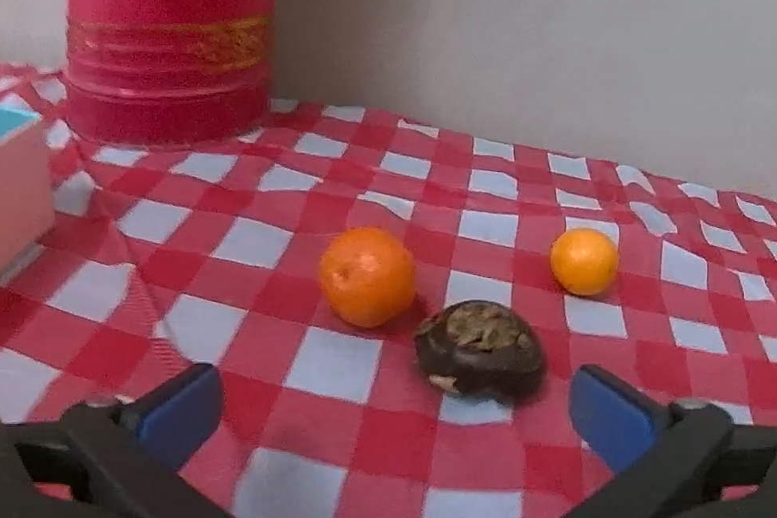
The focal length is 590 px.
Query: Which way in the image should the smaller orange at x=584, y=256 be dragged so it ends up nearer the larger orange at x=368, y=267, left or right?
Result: left
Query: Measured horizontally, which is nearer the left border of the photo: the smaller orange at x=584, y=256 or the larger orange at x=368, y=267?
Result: the larger orange
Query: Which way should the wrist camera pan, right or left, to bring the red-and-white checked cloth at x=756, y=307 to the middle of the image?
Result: right
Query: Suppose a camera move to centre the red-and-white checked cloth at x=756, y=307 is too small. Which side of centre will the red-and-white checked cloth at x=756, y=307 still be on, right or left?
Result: right
